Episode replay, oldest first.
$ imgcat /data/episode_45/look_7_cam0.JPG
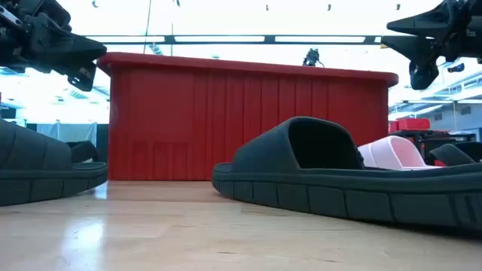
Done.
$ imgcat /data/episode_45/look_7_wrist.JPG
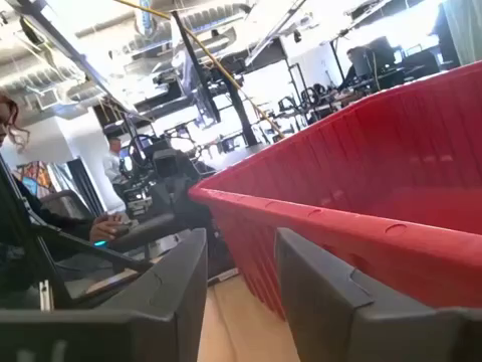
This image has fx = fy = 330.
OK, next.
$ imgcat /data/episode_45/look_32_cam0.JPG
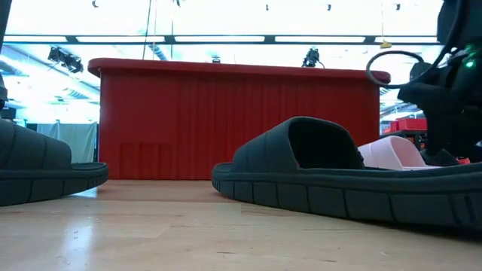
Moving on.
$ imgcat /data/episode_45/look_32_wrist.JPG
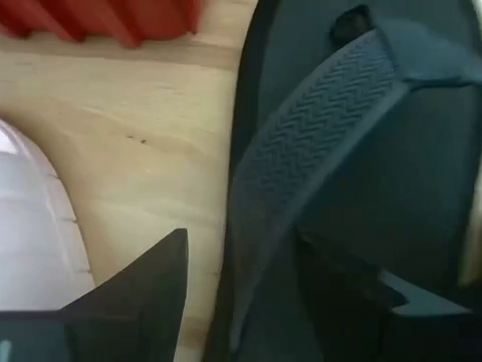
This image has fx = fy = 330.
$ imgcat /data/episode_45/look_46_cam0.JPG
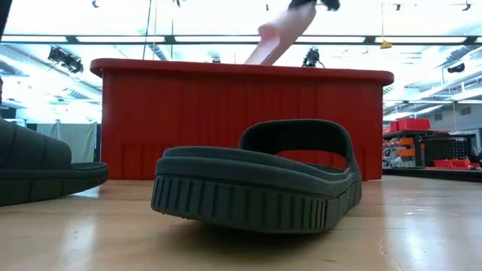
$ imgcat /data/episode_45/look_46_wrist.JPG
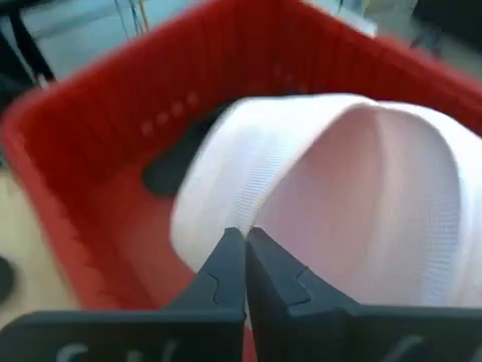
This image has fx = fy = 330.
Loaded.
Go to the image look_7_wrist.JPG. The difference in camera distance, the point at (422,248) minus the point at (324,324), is 61 mm.
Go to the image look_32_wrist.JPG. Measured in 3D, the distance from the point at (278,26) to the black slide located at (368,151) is 73 mm.
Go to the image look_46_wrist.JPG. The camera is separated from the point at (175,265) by 479 mm.
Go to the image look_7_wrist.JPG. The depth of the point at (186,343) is 71 mm.
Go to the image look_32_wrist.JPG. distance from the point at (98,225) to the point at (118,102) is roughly 65 mm
